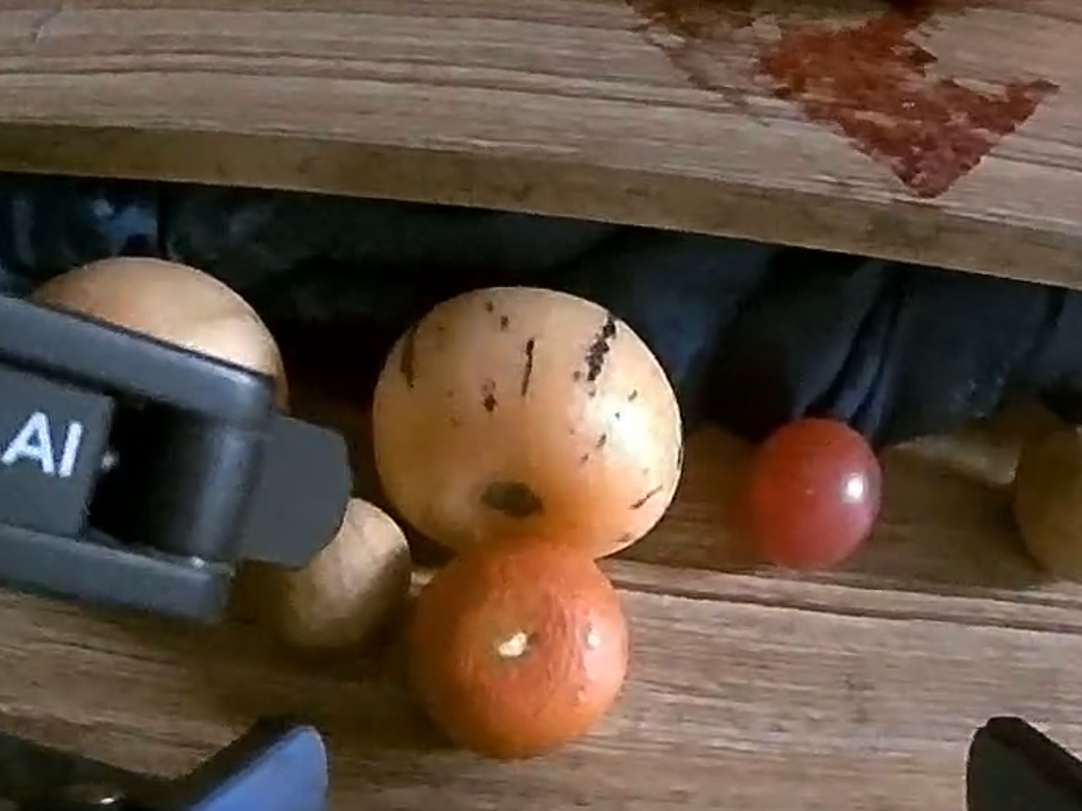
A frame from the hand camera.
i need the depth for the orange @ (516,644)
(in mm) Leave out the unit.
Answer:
165
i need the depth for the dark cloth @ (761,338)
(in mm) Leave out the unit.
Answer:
202
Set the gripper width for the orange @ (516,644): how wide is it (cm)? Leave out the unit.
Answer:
3.3
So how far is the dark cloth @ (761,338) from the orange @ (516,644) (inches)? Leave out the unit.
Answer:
2.8
